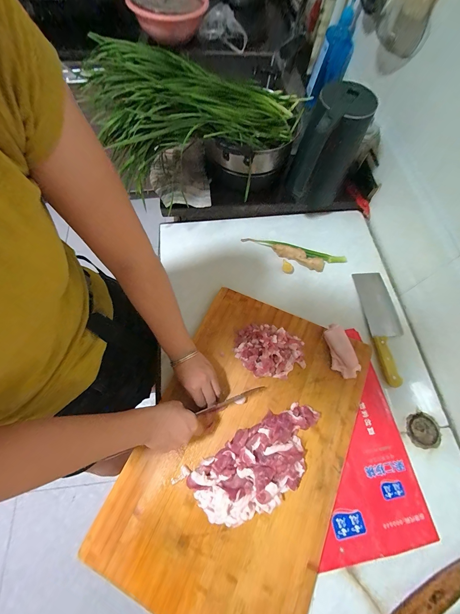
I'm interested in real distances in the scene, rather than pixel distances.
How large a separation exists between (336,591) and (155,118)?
2.971 feet

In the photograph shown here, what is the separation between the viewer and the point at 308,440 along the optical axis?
48.3 centimetres

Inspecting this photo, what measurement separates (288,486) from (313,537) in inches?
3.30

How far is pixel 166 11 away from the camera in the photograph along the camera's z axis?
962 millimetres

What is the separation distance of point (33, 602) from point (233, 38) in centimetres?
234.0

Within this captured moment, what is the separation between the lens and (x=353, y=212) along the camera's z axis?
0.742 metres

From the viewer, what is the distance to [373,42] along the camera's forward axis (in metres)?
0.652

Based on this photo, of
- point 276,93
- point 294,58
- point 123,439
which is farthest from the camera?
point 294,58

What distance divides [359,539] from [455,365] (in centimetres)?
39.6

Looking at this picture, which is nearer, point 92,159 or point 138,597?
point 92,159

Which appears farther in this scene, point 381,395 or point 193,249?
point 193,249

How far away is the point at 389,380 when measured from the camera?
0.534 meters

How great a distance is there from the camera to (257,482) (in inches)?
16.77

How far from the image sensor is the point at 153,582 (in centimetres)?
40.0

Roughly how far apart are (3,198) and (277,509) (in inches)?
22.47

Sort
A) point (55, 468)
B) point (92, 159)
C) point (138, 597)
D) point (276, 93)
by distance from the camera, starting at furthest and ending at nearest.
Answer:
point (276, 93)
point (138, 597)
point (55, 468)
point (92, 159)

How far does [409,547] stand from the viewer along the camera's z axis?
43.9 centimetres

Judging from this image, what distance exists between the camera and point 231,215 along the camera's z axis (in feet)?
2.412

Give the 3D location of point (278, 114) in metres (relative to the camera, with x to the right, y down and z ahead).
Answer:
(0.119, -0.472, 0.611)

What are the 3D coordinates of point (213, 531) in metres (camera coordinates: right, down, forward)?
(-0.028, 0.386, 0.427)

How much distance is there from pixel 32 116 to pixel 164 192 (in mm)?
497

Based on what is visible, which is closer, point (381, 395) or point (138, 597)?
point (138, 597)

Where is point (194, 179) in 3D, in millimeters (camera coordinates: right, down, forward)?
(-99, -359, 700)
